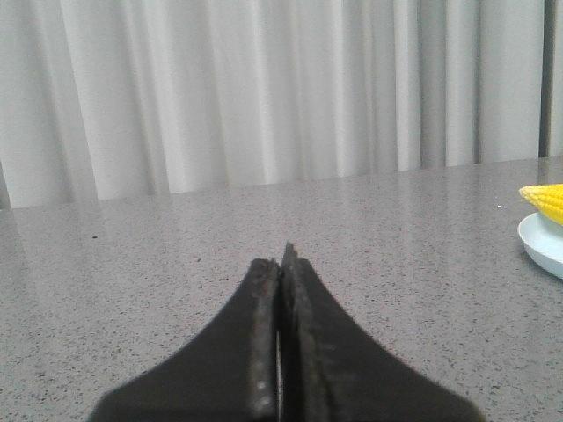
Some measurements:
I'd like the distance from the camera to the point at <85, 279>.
439 mm
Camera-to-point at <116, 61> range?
721 mm
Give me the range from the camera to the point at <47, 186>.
764 mm
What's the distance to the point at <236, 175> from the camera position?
775 mm
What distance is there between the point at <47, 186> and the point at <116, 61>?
254 mm
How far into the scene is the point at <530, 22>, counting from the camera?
712 mm
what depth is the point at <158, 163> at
766 mm
